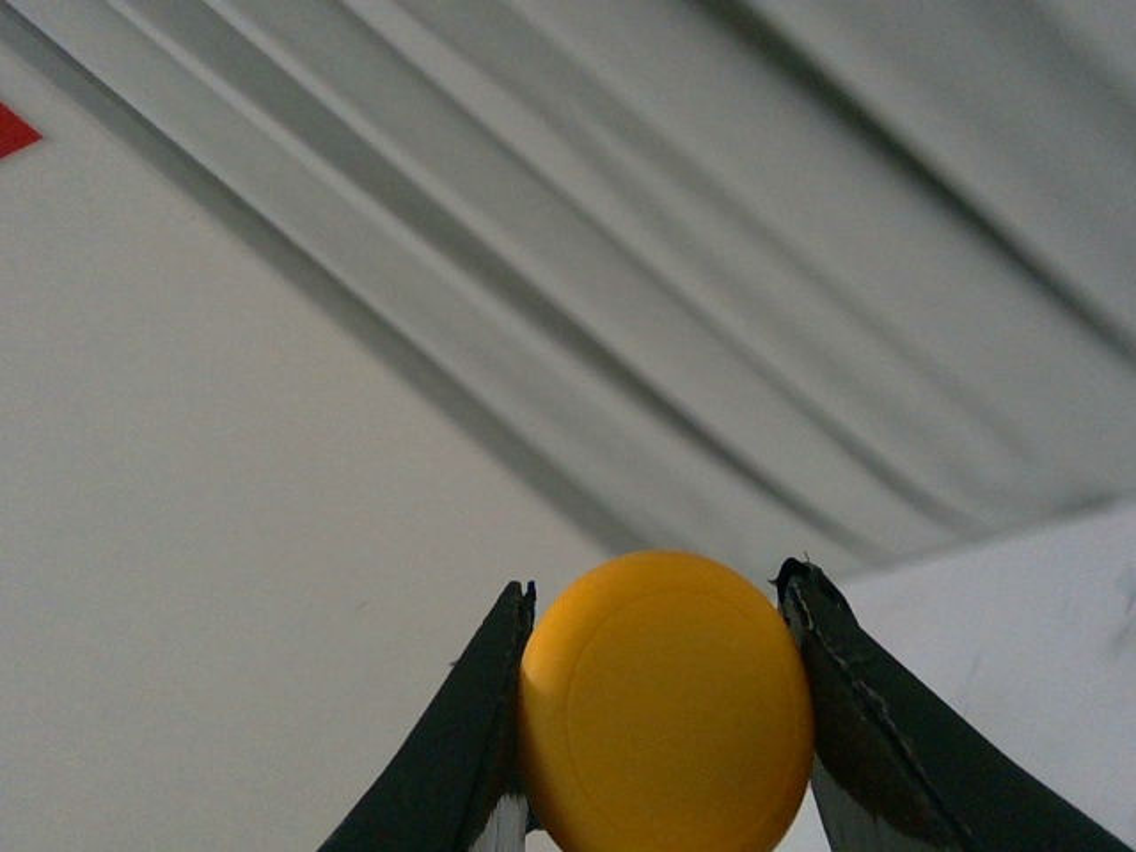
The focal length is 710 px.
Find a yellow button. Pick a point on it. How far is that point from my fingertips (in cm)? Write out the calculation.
Where the fingertips would meet: pixel (625, 593), depth ≈ 10.0 cm
Yellow button: pixel (668, 714), depth ≈ 7.6 cm
Forward = object depth − fingertip depth = 7.6 − 10.0 = -2.4 cm
Right of the fingertips ≈ 0.3 cm
Down from the fingertips ≈ 0.8 cm
Total distance = √(forward² + right² + down²) = √((-2.4)² + 0.3² + 0.8²) = 2.5 cm
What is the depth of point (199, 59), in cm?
68.5
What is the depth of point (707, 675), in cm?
7.8
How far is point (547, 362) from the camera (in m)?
0.78
